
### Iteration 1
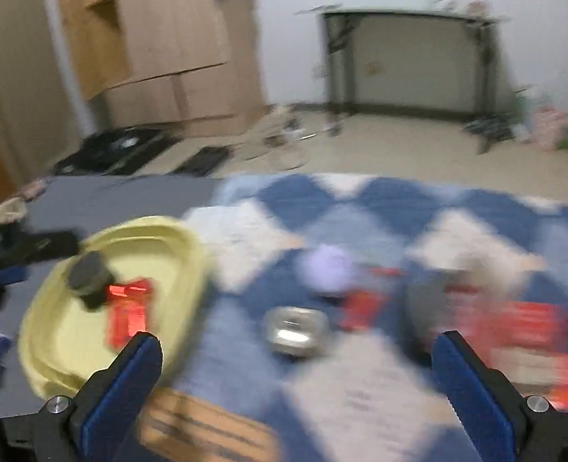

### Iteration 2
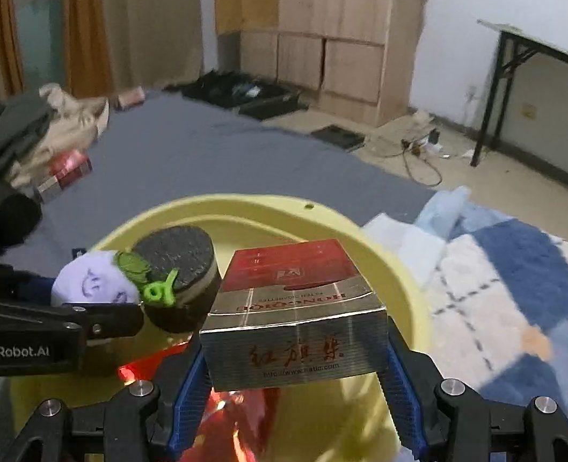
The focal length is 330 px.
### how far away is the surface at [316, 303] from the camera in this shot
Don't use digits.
Four inches.

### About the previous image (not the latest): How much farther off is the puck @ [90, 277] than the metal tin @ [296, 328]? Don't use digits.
Three inches.

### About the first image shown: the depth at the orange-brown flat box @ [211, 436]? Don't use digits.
Ten inches.

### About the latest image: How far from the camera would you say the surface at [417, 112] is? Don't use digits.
Seventy-two inches.

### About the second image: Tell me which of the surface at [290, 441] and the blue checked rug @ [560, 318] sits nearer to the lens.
The surface at [290, 441].

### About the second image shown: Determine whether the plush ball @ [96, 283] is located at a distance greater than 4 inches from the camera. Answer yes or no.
Yes.

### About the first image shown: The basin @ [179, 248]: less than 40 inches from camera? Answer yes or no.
Yes.

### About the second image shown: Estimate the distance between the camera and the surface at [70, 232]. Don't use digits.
Twelve inches.

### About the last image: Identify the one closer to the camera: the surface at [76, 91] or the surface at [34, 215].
The surface at [34, 215].

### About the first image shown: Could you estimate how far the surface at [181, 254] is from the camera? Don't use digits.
Seventeen inches.

